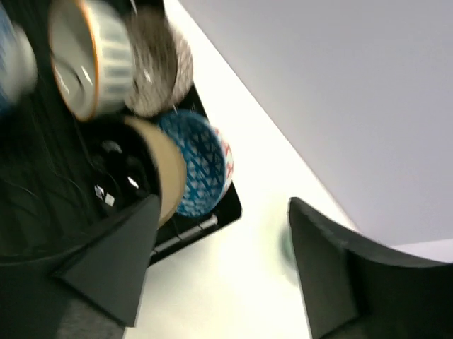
The Euclidean distance from the gripper fingertips to the dish rack @ (51, 212) is 217 millimetres.
The arm's lateral step to align the jaws with the blue patterned bowl @ (189, 130) is 43 millimetres left.
The forward distance from the fingertips along the gripper's axis to the blue patterned bowl @ (189, 130) is 148 millimetres.
